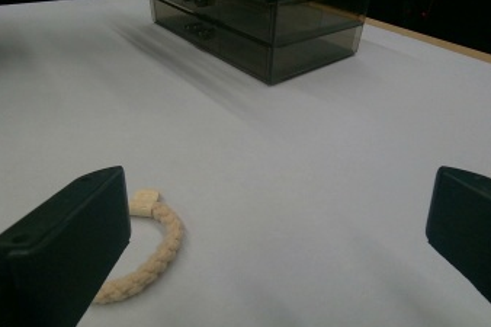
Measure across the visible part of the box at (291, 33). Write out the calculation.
True span ≈ 21.8 cm
Edges: (173, 33), (360, 33)
Span in pixels = 360 - 173 = 187 px
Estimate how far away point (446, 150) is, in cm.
22.1
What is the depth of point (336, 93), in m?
0.282
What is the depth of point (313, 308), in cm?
13.1
